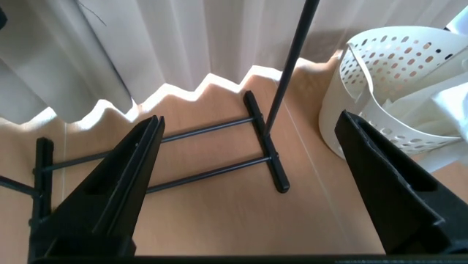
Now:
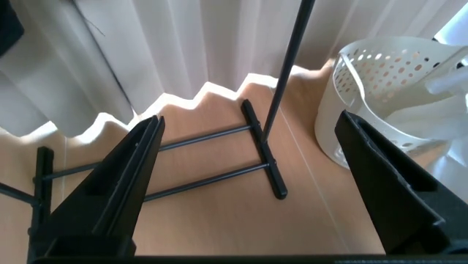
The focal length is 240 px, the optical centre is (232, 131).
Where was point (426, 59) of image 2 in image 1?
[438, 51]
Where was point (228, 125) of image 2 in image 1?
[230, 117]
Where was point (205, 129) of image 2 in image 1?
[207, 121]
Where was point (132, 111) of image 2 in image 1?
[132, 101]
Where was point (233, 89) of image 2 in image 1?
[236, 81]
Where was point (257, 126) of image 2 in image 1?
[260, 118]
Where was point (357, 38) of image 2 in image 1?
[367, 27]
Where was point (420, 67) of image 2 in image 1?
[431, 58]
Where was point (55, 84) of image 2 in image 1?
[53, 73]
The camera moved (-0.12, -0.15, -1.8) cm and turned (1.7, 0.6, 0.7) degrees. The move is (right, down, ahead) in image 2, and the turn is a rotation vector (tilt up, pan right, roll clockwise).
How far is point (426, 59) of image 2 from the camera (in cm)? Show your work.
Match in image 1: (438, 51)
Lens distortion: small
Without the rotation = (438, 51) rotated by (-1.7, -0.6, -0.7) degrees = (431, 57)
Parallax in x = 431 − 426 = 5 px, too small to triangulate
Depth ≈ 78.4 cm
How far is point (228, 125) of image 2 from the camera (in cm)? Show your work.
Match in image 1: (230, 117)
Lens distortion: small
Without the rotation = (230, 117) rotated by (-1.7, -0.6, -0.7) degrees = (227, 124)
Parallax in x = 227 − 228 = -1 px, too small to triangulate
Depth ≈ 96.4 cm
